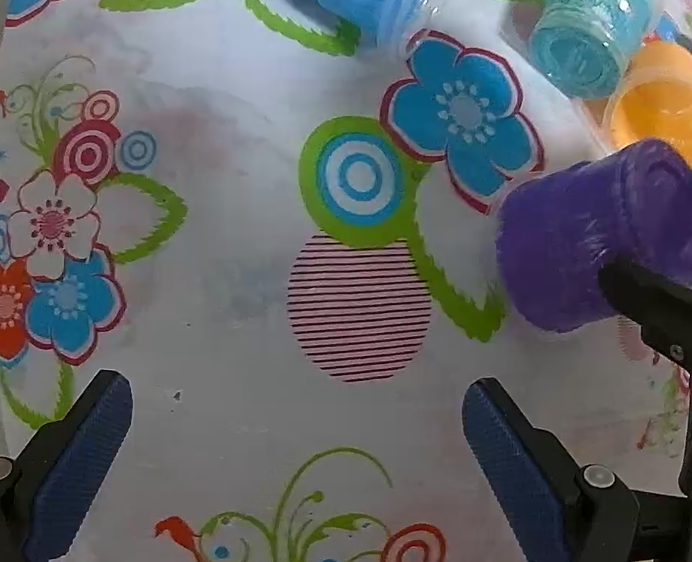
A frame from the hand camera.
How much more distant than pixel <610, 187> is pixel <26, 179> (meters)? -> 0.021
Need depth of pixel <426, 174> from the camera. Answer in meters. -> 0.189
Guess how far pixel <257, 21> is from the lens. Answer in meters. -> 0.181
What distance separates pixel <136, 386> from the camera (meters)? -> 0.149
